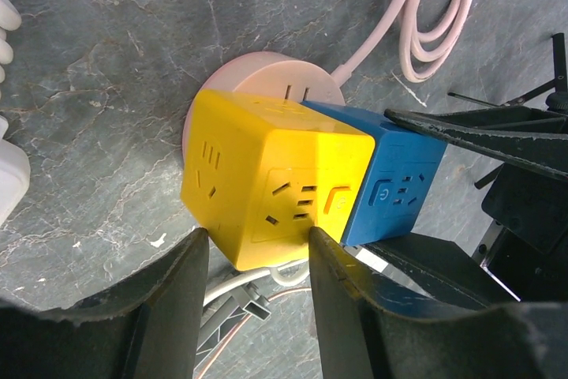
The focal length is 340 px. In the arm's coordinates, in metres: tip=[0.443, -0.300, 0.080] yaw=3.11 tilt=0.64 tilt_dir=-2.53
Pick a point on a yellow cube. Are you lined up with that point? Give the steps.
Yellow cube: at (277, 159)
Going straight down, the gripper lands at: (256, 233)
Offset right in the image ≈ 0.001 m
Offset up in the image ≈ 0.041 m
Image right, in the arm's axes = (cos(yaw), sin(yaw)) = (cos(3.11), sin(3.11)) = (-1.000, 0.032)
Image up, in the arm's axes = (-sin(yaw), cos(yaw)) = (-0.032, -1.000)
Move = offset right × image right + offset up × image up = 0.001 × (-1.000, 0.032) + 0.041 × (-0.032, -1.000) = (-0.002, -0.041) m
Target = tip + move = (0.443, -0.300) + (-0.002, -0.041) = (0.441, -0.341) m
Distance to move = √((-0.002)² + (-0.041)²) = 0.041 m
Lined up (within 0.02 m)? 0.041 ≥ 0.02, so no
